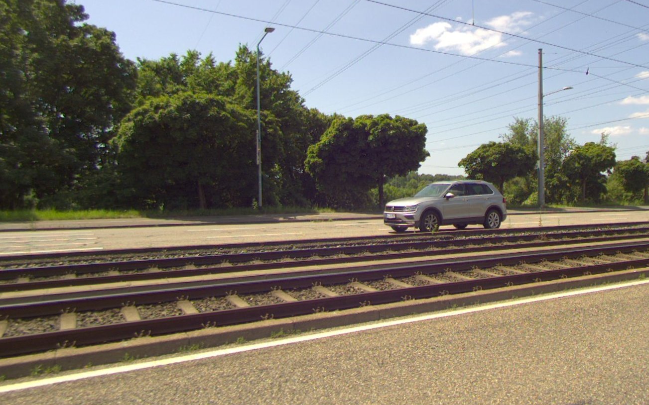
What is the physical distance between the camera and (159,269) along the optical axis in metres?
9.49

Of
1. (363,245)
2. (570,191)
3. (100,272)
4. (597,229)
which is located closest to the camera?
(100,272)

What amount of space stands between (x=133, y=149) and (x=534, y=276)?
66.5 feet

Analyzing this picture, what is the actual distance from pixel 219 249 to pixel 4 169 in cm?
1711

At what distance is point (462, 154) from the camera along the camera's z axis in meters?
34.1

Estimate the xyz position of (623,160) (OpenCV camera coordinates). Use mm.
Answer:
(26650, -3586, 41373)

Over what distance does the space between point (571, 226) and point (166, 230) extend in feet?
45.0

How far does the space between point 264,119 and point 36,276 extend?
61.3ft

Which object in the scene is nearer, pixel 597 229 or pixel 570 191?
pixel 597 229

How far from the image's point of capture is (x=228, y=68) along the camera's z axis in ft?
137

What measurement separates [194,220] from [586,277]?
16876 mm

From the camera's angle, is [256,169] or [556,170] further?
[556,170]

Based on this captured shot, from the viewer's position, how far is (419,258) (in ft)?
31.3

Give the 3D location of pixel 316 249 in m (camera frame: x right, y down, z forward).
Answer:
(-0.17, 1.01, 11.24)

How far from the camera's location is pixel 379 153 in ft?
93.3

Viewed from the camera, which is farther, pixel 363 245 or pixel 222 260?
pixel 363 245

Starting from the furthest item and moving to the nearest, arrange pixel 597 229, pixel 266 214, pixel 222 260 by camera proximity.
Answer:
1. pixel 266 214
2. pixel 597 229
3. pixel 222 260

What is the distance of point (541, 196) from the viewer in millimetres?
35440

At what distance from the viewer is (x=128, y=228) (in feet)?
59.4

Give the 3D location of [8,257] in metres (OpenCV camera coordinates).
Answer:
(-5.67, 0.94, 9.49)

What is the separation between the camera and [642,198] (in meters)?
41.6

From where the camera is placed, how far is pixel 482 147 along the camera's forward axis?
32.5 meters

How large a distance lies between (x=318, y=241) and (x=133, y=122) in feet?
47.0
